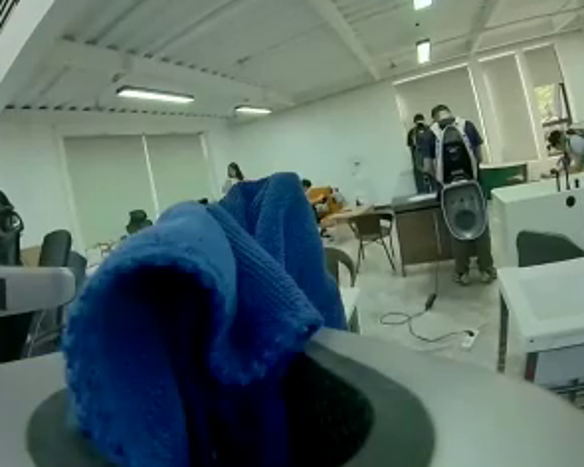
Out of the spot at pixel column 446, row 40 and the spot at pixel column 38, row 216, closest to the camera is the spot at pixel column 38, row 216.
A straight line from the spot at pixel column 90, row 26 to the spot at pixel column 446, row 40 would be 4.88 m long.
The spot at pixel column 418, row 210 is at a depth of 2.83 m.
